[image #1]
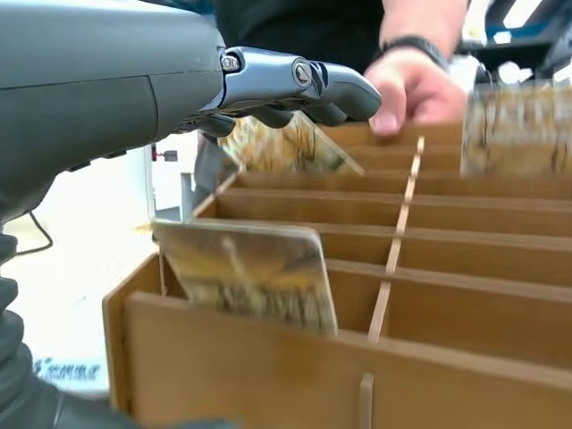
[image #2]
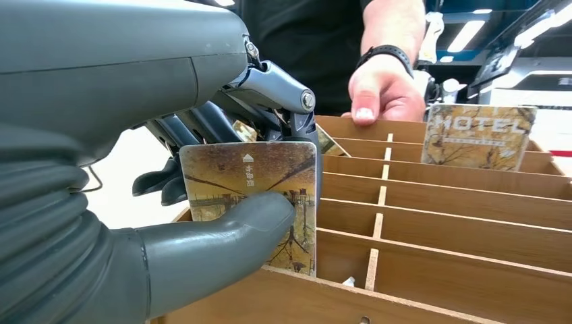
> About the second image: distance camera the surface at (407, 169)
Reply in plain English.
From the look of it, the surface at (407, 169) is 15.7 cm from the camera.
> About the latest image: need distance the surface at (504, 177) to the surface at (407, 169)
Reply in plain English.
As the crow flies, the surface at (504, 177) to the surface at (407, 169) is 4.6 cm.
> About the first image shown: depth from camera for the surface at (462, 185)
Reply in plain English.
From the lens, the surface at (462, 185) is about 15.0 cm away.
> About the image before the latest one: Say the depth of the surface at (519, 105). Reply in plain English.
The camera is separated from the surface at (519, 105) by 14.0 cm.
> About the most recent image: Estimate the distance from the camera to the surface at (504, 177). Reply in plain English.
The camera is separated from the surface at (504, 177) by 14.6 cm.
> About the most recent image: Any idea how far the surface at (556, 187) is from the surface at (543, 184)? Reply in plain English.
As the crow flies, the surface at (556, 187) to the surface at (543, 184) is 0.6 cm.
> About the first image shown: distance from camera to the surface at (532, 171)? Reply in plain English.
The surface at (532, 171) has a depth from the camera of 14.7 cm.
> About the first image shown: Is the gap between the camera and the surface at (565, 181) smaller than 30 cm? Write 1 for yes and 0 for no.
1
